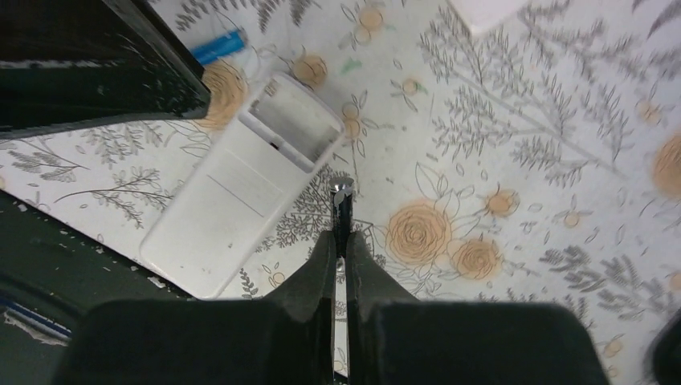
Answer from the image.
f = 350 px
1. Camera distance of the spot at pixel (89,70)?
4.5 in.
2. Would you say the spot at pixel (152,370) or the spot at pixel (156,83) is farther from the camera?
The spot at pixel (156,83).
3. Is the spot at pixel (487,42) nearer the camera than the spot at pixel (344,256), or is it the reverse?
The spot at pixel (344,256).
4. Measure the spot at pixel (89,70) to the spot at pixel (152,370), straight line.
4.8 in.
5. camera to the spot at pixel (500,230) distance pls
8.5 in.
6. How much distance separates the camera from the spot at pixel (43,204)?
8.1 in.
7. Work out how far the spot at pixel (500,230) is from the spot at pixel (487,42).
4.4 in.
